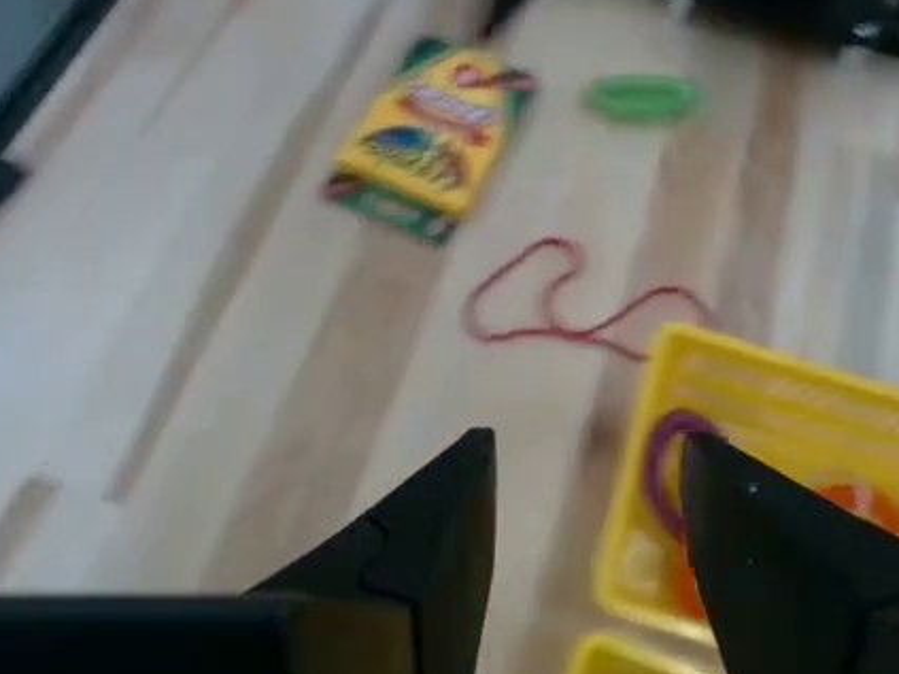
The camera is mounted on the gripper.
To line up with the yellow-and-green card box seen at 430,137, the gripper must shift left.
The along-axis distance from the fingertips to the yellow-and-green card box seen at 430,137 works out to 27 centimetres.
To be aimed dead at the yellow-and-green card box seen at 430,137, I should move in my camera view up.
